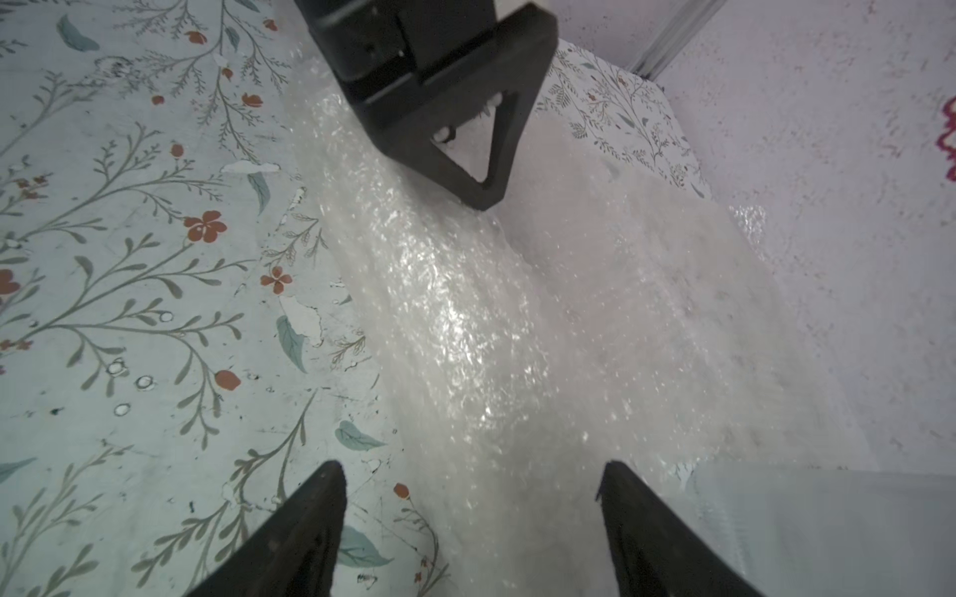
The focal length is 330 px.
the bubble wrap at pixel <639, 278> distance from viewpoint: 33.2 cm
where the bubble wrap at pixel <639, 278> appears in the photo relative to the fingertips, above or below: above
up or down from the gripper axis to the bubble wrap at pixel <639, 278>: down
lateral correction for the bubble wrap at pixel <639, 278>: right
